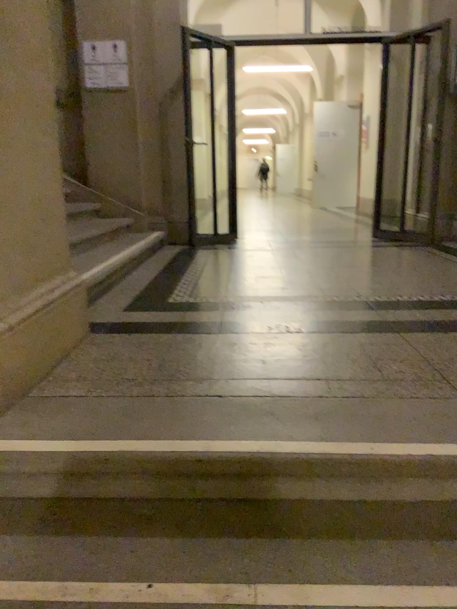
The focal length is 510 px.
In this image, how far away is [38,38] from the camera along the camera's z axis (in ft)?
6.08

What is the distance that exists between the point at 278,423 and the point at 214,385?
12.9 inches

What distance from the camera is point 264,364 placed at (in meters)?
1.88

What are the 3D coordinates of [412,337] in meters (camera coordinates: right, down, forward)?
(0.79, 0.17, 2.15)

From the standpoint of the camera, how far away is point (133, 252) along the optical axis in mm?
4027

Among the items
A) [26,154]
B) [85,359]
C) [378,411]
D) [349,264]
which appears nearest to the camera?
[378,411]

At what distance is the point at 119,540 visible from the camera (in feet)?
3.93

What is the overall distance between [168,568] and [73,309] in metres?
1.27

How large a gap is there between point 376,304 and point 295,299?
45 centimetres

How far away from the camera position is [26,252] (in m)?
1.75

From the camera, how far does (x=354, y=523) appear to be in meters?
1.25

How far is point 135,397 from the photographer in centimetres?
162

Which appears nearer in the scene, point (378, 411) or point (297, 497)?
point (297, 497)

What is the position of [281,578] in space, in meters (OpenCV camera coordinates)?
(0.11, 0.60, 1.08)

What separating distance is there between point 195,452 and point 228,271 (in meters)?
2.55

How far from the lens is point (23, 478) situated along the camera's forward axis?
4.42 ft

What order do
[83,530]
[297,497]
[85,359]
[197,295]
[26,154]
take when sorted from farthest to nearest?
[197,295]
[85,359]
[26,154]
[297,497]
[83,530]

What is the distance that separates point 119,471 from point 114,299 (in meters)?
1.76

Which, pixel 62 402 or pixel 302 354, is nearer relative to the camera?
pixel 62 402

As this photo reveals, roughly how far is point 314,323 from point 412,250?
7.74ft

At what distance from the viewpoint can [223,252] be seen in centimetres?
458

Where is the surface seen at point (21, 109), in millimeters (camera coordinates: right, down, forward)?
(-700, -640, 1716)

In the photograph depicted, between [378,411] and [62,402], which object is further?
[62,402]
